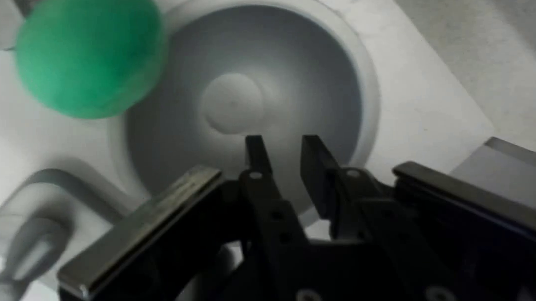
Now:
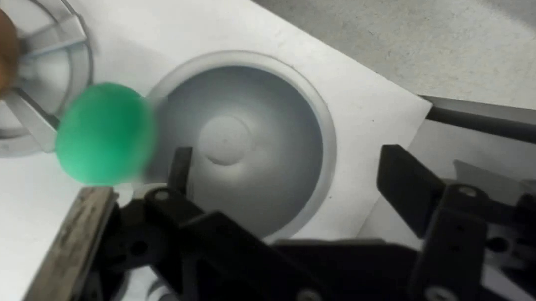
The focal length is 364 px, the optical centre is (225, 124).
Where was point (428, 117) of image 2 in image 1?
[486, 143]
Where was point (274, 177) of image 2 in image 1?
[285, 164]
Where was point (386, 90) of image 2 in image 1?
[454, 99]
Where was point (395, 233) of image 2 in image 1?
hidden
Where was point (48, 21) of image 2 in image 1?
out of view
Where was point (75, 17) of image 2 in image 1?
out of view
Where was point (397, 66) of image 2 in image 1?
hidden
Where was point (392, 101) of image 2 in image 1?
[456, 115]
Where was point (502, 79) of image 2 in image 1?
[509, 123]
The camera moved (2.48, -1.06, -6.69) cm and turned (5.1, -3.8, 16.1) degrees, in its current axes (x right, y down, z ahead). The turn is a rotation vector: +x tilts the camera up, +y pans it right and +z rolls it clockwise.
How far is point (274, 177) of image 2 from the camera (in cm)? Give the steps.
Same point in image 1: (285, 164)
Lens distortion: small
Corrected for the turn = (285, 164) rotated by (-5.1, 3.8, -16.1) degrees = (324, 175)
Parallax in x = 324 - 274 = 50 px
Pixels from centre = 324 - 225 = 99 px
Depth = (focal length * move right - pixels from centre * move ahead) / parallax = (364 * 2.48 - 99 * (-6.69)) / 50 = (902.72 - (-662.31)) / 50 = 1565.03 / 50 = 31.3 cm
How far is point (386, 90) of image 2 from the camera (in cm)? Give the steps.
Same point in image 1: (454, 99)
Lens distortion: small
Corrected for the turn = (454, 99) rotated by (-5.1, 3.8, -16.1) degrees = (474, 63)
Parallax in x = 474 - 386 = 88 px
Pixels from centre = 474 - 225 = 249 px
Depth = (focal length * move right - pixels from centre * move ahead) / parallax = (364 * 2.48 - 249 * (-6.69)) / 88 = (902.72 - (-1665.81)) / 88 = 2568.53 / 88 = 29.2 cm
